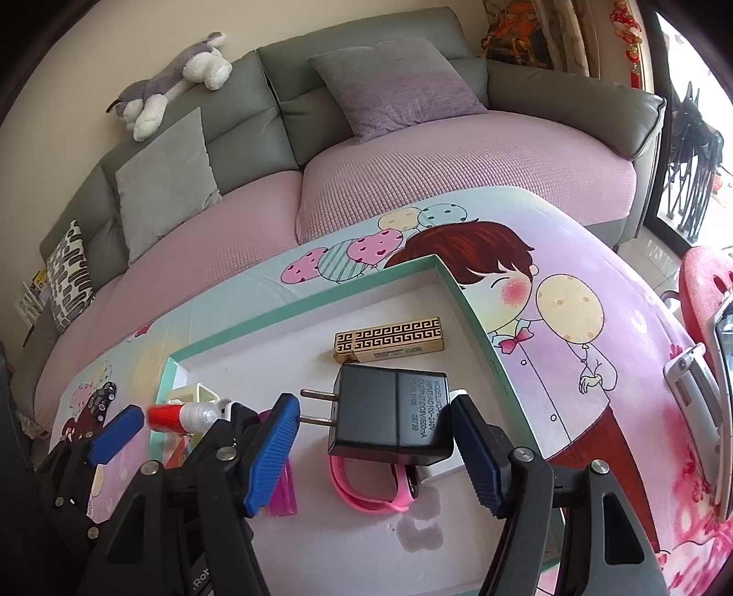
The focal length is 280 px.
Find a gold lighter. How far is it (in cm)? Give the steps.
Pixel: (421, 336)
Edge pixels: (333, 350), (441, 333)
Size in pixels = sqrt((441 - 333)^2 + (350 - 333)^2) = 109 px
Physical size: about 8.0 cm
Depth = focal length * physical size / size in pixels = 280 * 8.0 / 109 = 20.6 cm
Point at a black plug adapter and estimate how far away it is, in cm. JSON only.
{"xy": [388, 415], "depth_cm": 11.1}
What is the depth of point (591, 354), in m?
0.152
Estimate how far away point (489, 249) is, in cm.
24.4
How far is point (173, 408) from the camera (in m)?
0.138
